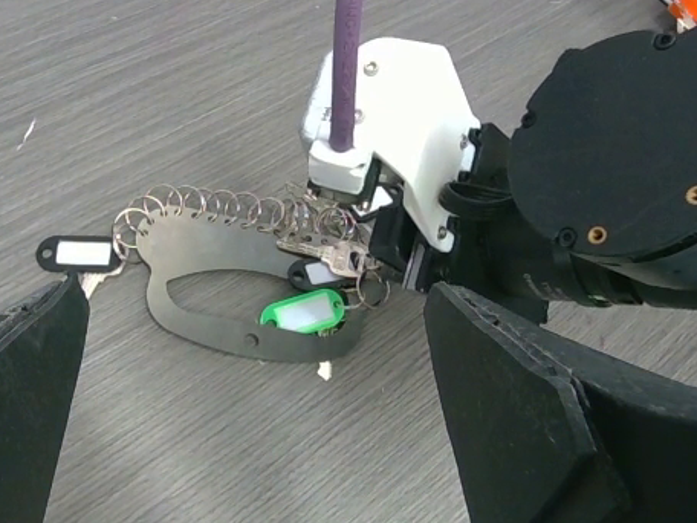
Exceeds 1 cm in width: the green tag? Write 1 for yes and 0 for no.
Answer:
1
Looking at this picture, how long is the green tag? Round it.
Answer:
It measures roughly 4 cm.
